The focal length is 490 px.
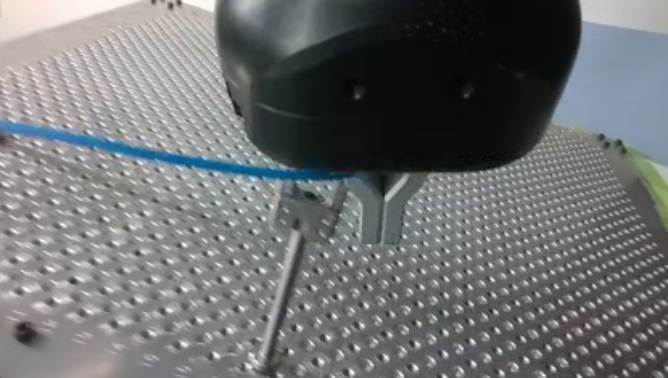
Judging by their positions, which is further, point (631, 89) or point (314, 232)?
point (631, 89)

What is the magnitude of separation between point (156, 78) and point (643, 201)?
2.042ft

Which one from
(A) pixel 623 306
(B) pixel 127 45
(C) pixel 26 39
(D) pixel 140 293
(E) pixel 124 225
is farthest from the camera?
(B) pixel 127 45

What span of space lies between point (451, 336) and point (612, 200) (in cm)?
38.0

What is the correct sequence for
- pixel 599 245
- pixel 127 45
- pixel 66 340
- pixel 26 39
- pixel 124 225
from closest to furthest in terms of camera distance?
pixel 66 340 → pixel 124 225 → pixel 599 245 → pixel 26 39 → pixel 127 45

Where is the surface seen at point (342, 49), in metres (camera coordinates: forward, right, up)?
(0.075, 0.001, 0.021)

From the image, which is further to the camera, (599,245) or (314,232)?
(599,245)

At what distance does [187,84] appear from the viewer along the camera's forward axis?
0.589m

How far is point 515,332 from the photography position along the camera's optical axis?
0.365 metres

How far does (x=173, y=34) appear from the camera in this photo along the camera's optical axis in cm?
71.4

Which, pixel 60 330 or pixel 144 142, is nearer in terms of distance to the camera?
pixel 60 330

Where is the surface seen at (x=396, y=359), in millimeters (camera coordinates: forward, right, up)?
(317, 41, -112)

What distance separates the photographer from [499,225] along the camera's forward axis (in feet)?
1.599

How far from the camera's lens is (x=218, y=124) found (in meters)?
0.526

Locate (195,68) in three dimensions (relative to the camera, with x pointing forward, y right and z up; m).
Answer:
(0.634, -0.176, 0.154)

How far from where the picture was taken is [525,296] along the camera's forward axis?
1.331ft

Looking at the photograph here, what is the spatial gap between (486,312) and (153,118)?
0.369 metres

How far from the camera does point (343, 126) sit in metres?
0.086

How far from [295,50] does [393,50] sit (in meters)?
0.015

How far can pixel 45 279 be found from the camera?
305 mm

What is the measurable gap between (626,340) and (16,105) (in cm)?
56.9

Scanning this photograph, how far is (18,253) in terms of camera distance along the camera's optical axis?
31.6cm

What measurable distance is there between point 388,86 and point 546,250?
0.446m
